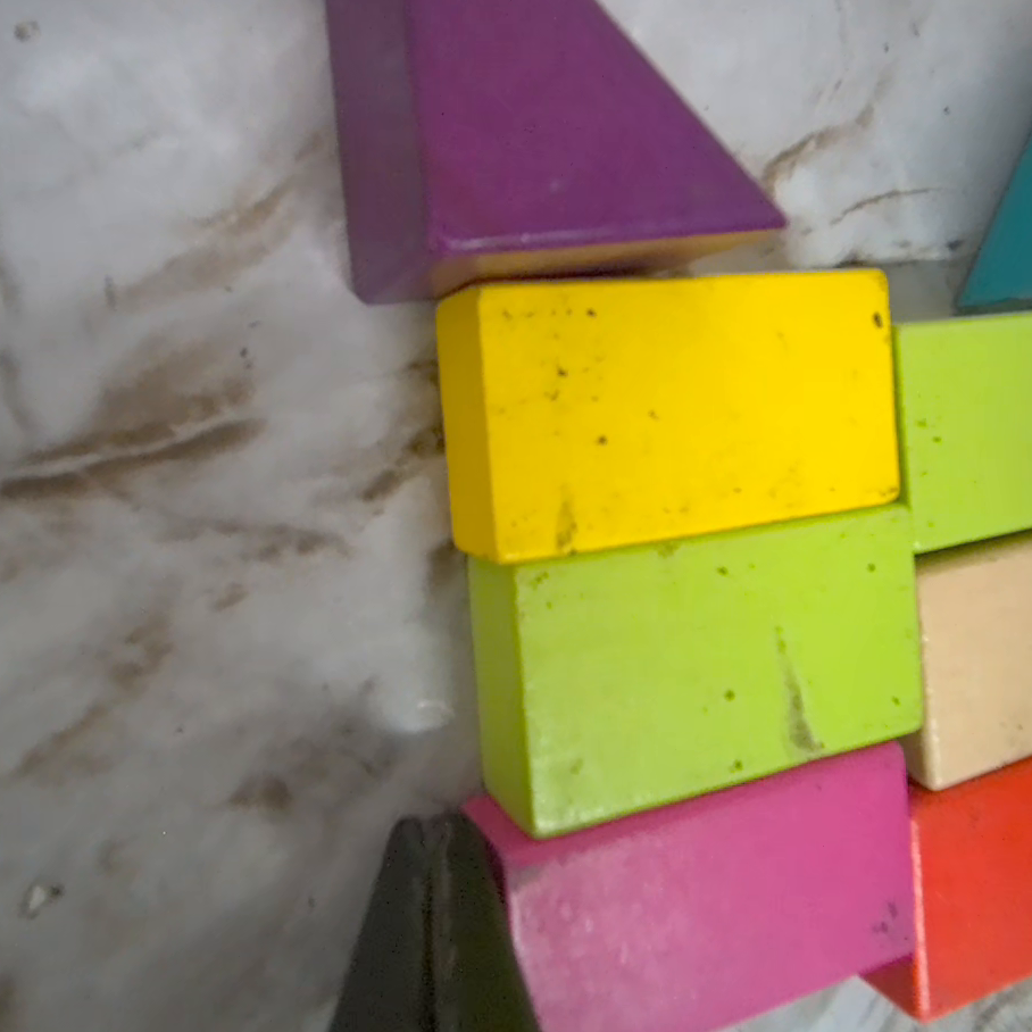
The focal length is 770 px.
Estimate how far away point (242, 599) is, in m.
0.091
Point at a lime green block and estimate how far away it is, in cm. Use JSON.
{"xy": [679, 667], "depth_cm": 9.3}
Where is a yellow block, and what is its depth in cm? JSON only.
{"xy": [648, 412], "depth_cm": 9.1}
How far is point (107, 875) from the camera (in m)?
0.086
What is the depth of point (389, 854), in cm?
8.8
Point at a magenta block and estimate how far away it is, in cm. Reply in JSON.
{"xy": [685, 914], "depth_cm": 9.3}
